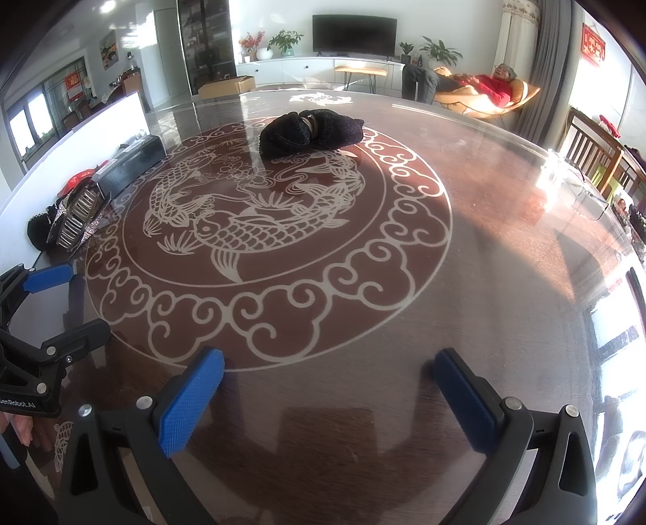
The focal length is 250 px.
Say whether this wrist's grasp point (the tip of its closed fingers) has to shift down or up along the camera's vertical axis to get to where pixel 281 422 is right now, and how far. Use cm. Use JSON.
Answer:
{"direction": "down", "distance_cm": 2.8}

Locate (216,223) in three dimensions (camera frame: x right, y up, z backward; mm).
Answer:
(-82, 39, -167)

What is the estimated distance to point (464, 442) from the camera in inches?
3.39

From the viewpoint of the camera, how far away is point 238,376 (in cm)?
10.8

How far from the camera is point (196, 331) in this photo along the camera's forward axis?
12.0cm

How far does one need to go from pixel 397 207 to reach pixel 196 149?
0.827ft

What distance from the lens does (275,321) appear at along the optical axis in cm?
12.5

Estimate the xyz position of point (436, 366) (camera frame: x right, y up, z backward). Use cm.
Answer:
(5.2, -4.2, -10.4)

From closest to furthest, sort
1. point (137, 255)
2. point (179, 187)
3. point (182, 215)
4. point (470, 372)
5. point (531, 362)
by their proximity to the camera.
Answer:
point (470, 372), point (531, 362), point (137, 255), point (182, 215), point (179, 187)

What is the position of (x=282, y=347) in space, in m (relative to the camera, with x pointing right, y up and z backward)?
(-0.022, -0.034, -0.117)

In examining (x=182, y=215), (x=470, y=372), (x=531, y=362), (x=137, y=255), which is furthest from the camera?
(x=182, y=215)

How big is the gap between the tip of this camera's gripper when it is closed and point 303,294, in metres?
0.031

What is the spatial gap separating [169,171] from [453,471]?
35.0 cm

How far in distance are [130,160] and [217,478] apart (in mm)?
322

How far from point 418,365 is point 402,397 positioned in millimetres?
18

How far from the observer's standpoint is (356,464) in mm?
85

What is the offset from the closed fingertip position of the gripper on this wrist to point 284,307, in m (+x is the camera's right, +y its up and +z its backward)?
(-0.024, 0.021, 0.000)

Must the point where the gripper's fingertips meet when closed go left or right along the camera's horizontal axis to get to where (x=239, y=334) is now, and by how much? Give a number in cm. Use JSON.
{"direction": "left", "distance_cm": 4.6}

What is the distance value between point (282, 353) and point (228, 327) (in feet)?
0.108

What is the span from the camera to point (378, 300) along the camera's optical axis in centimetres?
13.2

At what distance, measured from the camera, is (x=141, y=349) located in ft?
0.364

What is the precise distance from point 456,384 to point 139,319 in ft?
0.572

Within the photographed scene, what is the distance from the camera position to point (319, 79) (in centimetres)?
203.5

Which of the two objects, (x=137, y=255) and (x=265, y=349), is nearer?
(x=265, y=349)

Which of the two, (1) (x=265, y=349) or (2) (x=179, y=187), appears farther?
(2) (x=179, y=187)

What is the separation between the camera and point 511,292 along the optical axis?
0.133m

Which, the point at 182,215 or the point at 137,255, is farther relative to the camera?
the point at 182,215
